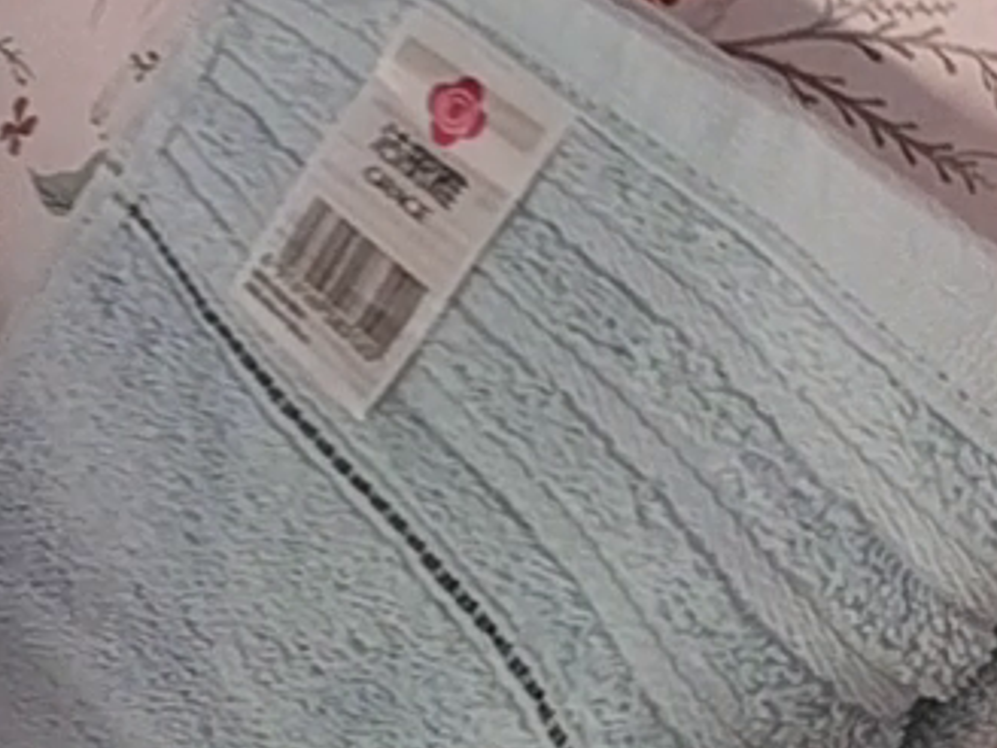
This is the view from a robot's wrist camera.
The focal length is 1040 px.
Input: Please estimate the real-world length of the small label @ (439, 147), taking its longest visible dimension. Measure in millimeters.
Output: 51 millimeters.
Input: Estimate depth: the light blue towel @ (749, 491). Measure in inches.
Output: The camera is 4.4 inches from the light blue towel @ (749, 491).
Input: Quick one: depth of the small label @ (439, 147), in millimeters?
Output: Roughly 134 millimeters.
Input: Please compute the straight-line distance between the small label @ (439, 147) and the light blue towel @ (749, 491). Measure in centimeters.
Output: approx 6.1 centimeters
